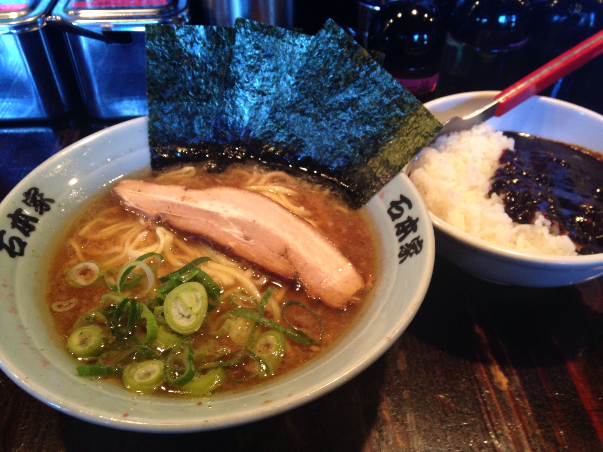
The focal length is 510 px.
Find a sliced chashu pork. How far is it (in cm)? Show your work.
Position in the image: (253, 232)
Opposite edges: (124, 180), (363, 283)
Apparent size = √((363 − 124)² + (283 − 180)²) = 260 px
Real size ≈ 13.0 cm
Distance = focal length × real size / apparent size = 510 × 13.0 / 260 = 25.5 cm
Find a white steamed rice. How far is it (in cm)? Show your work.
Position in the image: (470, 189)
Opposite edges: (425, 147), (574, 255)
Apparent size = √((574 − 425)² + (255 − 147)²) = 184 px
Real size ≈ 10.1 cm
Distance = focal length × real size / apparent size = 510 × 10.1 / 184 = 28.0 cm
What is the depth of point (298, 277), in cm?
24.0
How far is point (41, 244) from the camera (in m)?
0.240
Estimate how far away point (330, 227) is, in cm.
27.0
